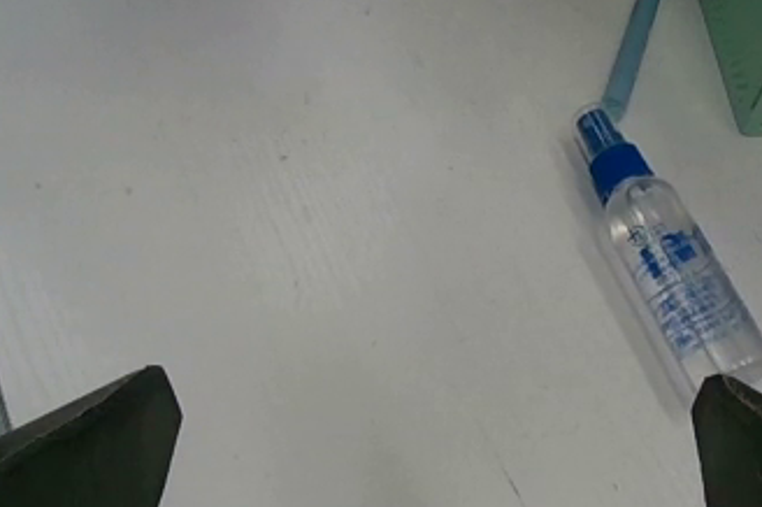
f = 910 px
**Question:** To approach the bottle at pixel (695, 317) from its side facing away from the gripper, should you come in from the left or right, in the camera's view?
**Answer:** Right

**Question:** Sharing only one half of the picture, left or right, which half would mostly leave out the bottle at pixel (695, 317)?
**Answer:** Left

